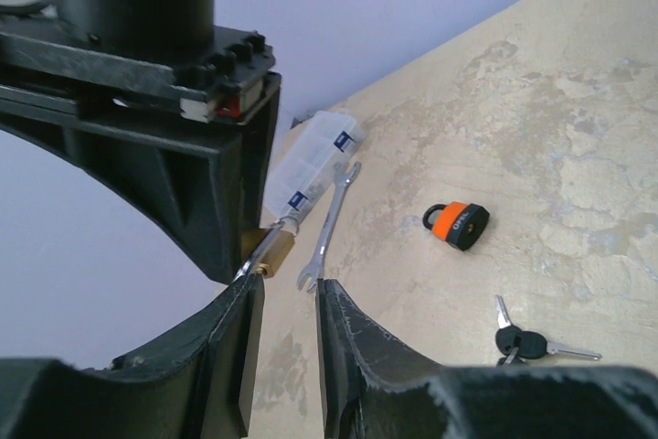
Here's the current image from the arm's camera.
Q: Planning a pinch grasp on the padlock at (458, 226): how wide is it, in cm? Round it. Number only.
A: 4
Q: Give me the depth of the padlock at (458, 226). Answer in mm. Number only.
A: 377
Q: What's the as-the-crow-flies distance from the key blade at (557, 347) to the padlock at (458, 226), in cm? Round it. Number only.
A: 13
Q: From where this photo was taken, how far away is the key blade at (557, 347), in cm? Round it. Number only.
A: 28
